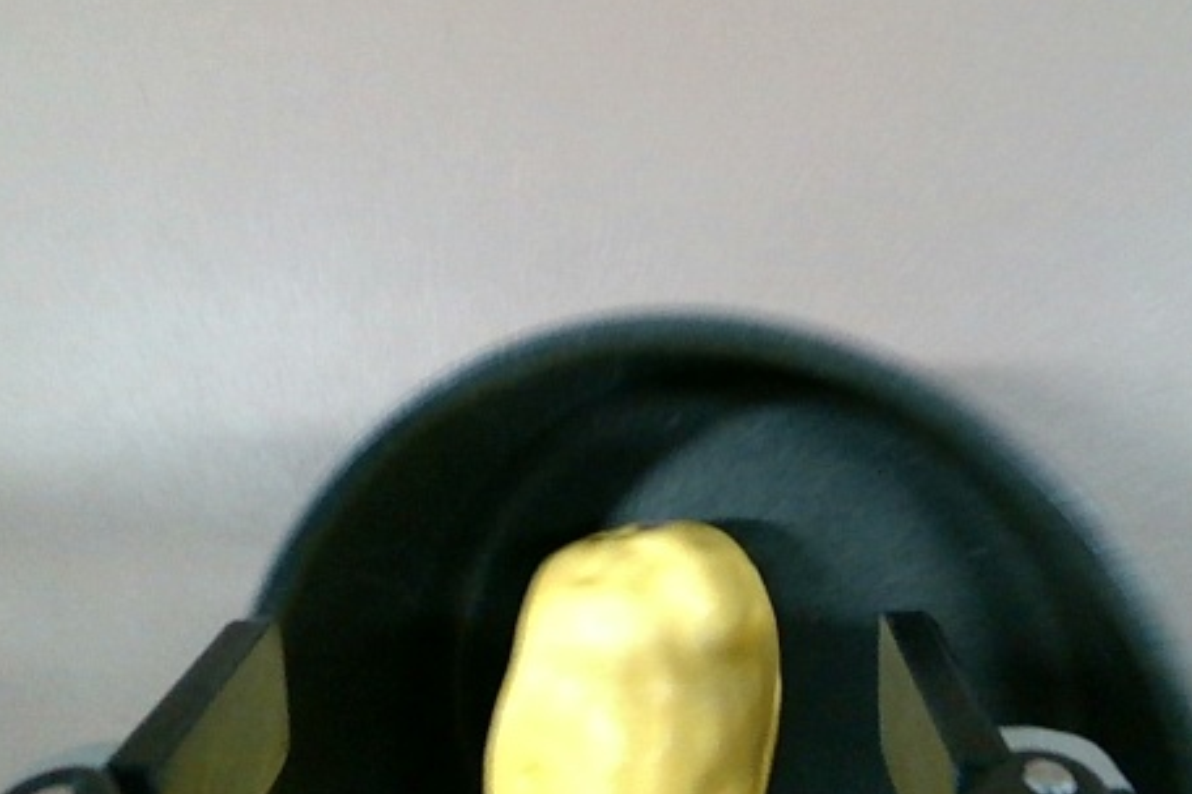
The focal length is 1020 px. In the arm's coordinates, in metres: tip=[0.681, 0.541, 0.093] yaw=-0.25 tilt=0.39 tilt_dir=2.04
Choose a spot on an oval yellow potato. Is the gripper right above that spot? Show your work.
Oval yellow potato: at (633, 719)
Spot straight below the gripper: (633, 605)
Gap right in the picture ~ 0.001 m
Gap up in the picture ~ -0.019 m
Picture right, in the arm's axes = (cos(yaw), sin(yaw)) = (cos(-0.25), sin(-0.25)) = (0.969, -0.247)
Picture up, in the arm's axes = (-sin(yaw), cos(yaw)) = (0.247, 0.969)
Move = gap right * picture right + gap up * picture up = 0.001 * (0.969, -0.247) + (-0.019) * (0.247, 0.969) = (-0.004, -0.019) m
Target = tip + move = (0.681, 0.541) + (-0.004, -0.019) = (0.677, 0.522) m
Length of the move = sqrt((-0.004)**2 + (-0.019)**2) = 0.019 m
Lined up (within 0.02 m)? 0.019 < 0.02, so yes
